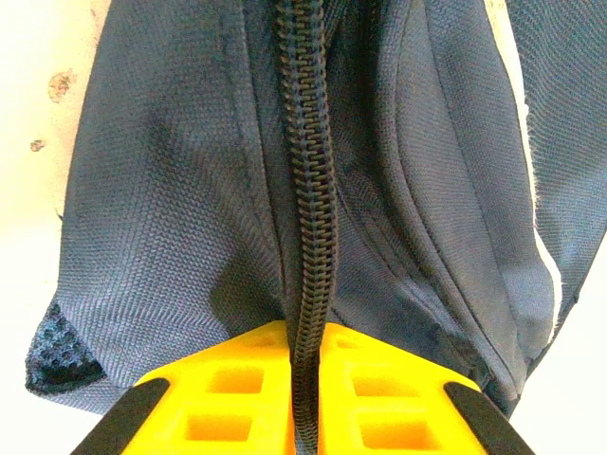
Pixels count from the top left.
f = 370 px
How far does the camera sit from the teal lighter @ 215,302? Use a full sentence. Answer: This photo doesn't show any teal lighter.
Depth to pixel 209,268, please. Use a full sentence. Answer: The scene depth at pixel 209,268 is 8.7 centimetres.
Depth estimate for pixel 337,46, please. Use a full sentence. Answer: Pixel 337,46 sits 8.7 centimetres from the camera.
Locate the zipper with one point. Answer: 305,190
